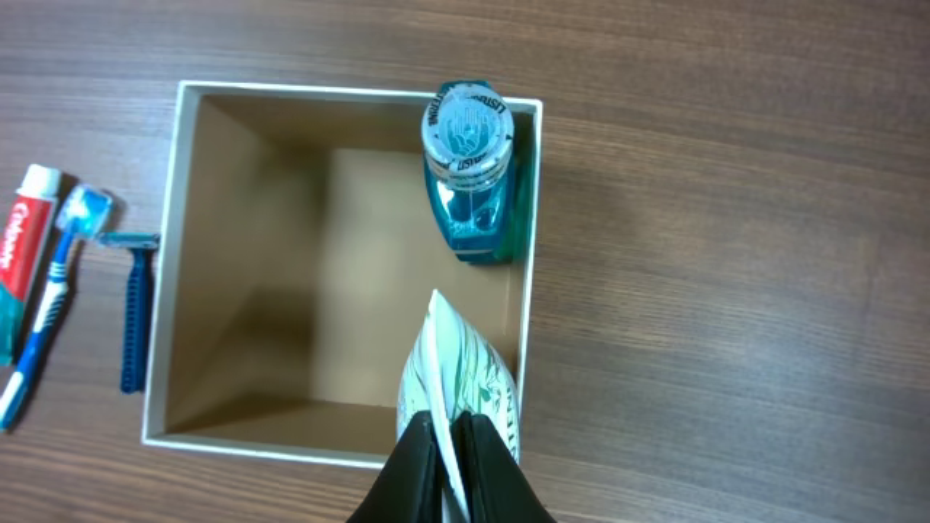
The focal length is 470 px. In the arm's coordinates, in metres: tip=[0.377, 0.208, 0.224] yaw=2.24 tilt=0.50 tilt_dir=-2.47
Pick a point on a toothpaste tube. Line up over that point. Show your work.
Toothpaste tube: at (26, 230)
Spot straight below the gripper: (463, 333)
Gap right in the picture ≈ -0.304 m
Gap up in the picture ≈ 0.071 m
Picture right, in the arm's axes = (cos(yaw), sin(yaw)) = (cos(2.24), sin(2.24)) = (-0.620, 0.784)
Picture up, in the arm's axes = (-sin(yaw), cos(yaw)) = (-0.784, -0.620)
Move = gap right × picture right + gap up × picture up = -0.304 × (-0.620, 0.784) + 0.071 × (-0.784, -0.620) = (0.133, -0.282) m
New position = tip + move = (0.377, 0.208) + (0.133, -0.282) = (0.510, -0.074) m
Length of the move = √(0.133² + (-0.282)²) = 0.312 m
Lined up already (within 0.02 m)? 0.312 ≥ 0.02, so no
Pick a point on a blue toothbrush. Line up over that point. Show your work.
Blue toothbrush: at (82, 215)
Spot straight below the gripper: (463, 333)
Gap right in the picture ≈ -0.271 m
Gap up in the picture ≈ 0.082 m
Picture right, in the arm's axes = (cos(yaw), sin(yaw)) = (cos(2.24), sin(2.24)) = (-0.620, 0.784)
Picture up, in the arm's axes = (-sin(yaw), cos(yaw)) = (-0.784, -0.620)
Move = gap right × picture right + gap up × picture up = -0.271 × (-0.620, 0.784) + 0.082 × (-0.784, -0.620) = (0.104, -0.263) m
New position = tip + move = (0.377, 0.208) + (0.104, -0.263) = (0.481, -0.055) m
Length of the move = √(0.104² + (-0.263)²) = 0.283 m
Lined up already (within 0.02 m)? 0.283 ≥ 0.02, so no
